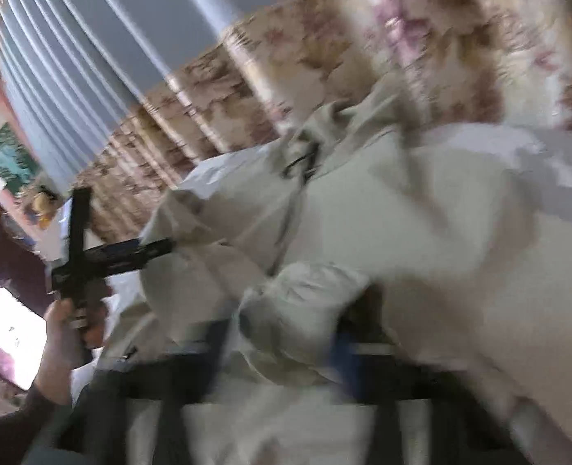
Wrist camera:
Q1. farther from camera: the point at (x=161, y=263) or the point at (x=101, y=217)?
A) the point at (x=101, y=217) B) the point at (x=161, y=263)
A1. A

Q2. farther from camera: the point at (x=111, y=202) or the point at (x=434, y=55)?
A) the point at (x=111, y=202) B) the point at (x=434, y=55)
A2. A

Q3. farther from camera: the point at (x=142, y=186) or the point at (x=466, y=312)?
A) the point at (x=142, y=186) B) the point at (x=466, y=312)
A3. A

